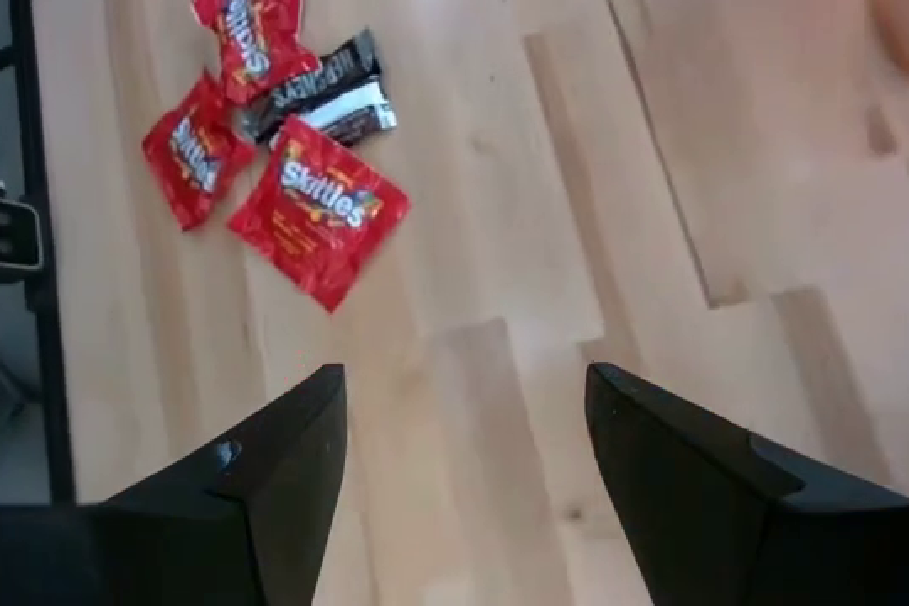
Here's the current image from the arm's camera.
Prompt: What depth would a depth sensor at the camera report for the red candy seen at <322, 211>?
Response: About 287 millimetres

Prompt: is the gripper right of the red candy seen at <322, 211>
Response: Yes

